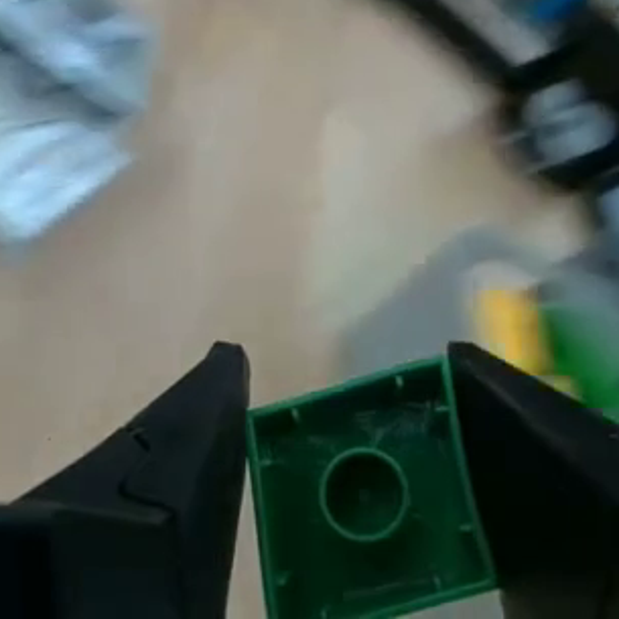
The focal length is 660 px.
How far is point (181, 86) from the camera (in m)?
0.35
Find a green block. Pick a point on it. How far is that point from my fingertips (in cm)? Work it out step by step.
Where the fingertips would meet: at (345, 370), depth ≈ 10.9 cm
Green block: at (374, 551), depth ≈ 9.0 cm
Forward = object depth - fingertip depth = 9.0 - 10.9 = -1.9 cm
Right of the fingertips ≈ 0.2 cm
Down from the fingertips ≈ 2.2 cm
Distance = sqrt(forward^2 + right^2 + down^2) = sqrt((-1.9)^2 + 0.2^2 + 2.2^2) = 2.9 cm
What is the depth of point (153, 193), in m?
0.29
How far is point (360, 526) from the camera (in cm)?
9.1
